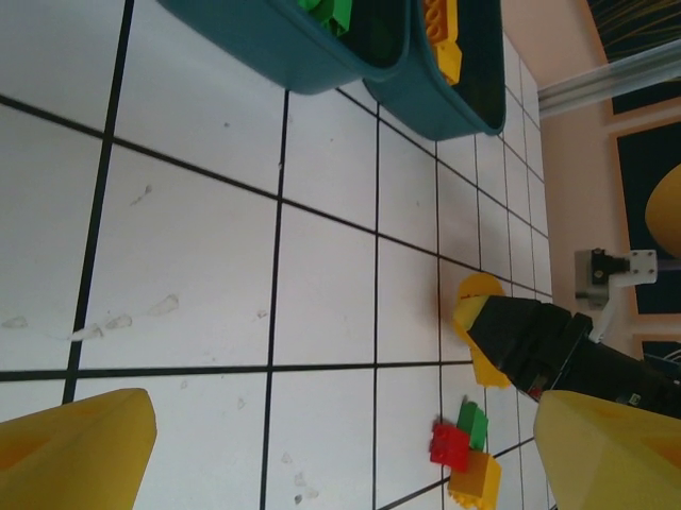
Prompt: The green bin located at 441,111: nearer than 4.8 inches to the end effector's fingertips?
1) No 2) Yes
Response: 1

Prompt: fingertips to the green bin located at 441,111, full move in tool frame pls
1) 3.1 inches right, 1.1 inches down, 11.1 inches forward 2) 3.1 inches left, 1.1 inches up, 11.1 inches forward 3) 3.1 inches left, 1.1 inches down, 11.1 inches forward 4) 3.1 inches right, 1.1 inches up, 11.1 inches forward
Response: 4

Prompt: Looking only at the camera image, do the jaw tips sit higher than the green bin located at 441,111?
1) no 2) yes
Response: 1

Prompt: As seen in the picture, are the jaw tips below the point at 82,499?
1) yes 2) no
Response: 2

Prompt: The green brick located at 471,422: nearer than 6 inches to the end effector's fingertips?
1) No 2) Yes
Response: 1

